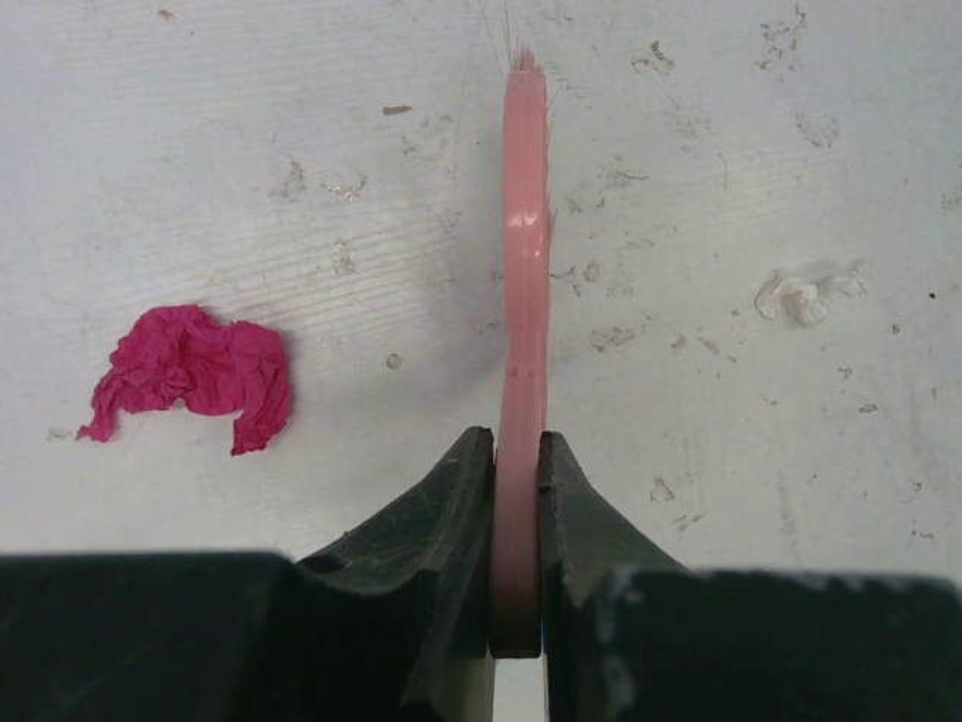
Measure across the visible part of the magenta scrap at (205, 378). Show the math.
True span ≈ 7.0 cm
Edges: (110, 369), (290, 387)
Span in pixels = √((290 − 110)² + (387 − 369)²) = 181 px
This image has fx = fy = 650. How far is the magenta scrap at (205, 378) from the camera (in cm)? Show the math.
Distance = focal length × true span / span in pixels = 650 × 7.0 / 181 = 25.1 cm
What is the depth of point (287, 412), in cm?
27.1
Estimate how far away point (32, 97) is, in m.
0.254
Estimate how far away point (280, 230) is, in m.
0.277
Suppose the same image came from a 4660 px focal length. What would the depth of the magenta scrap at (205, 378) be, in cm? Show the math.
Distance = focal length × true span / span in pixels = 4660 × 7.0 / 181 = 180.2 cm
